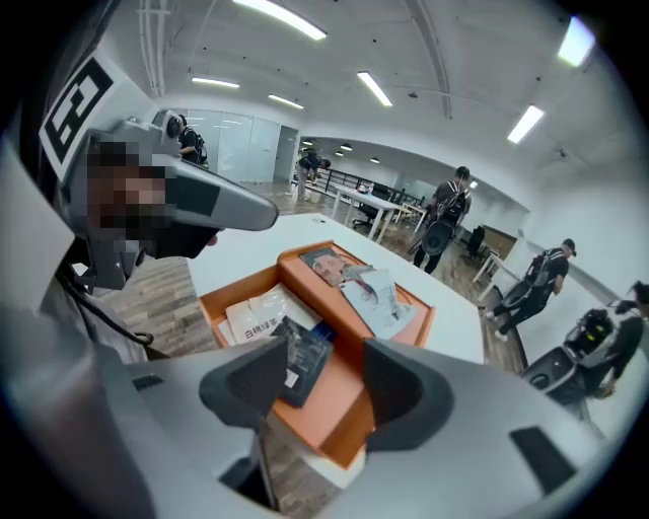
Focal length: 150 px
### I'd like the distance from the camera to point (296, 379). [millimetres] Roughly is fine. Leave out the unit.
150

### What's the depth to point (250, 136) (millimetres)? Roughly is fine. Leave out the unit.
3802

### Estimate, in the real 3D scene, the distance from point (364, 219) to the dark packet at pixel (301, 360). [millimetres] Roughly is fine. Leave out the unit.
3631

### Identify whichever of the dark packet at pixel (301, 360) and point (328, 125) lies farther from the camera.
point (328, 125)

### point (364, 219) further from lens than point (393, 377)
Yes

### Camera-to-point (346, 285) range (millimetres)? Roughly is fine. Leave out the unit.
218

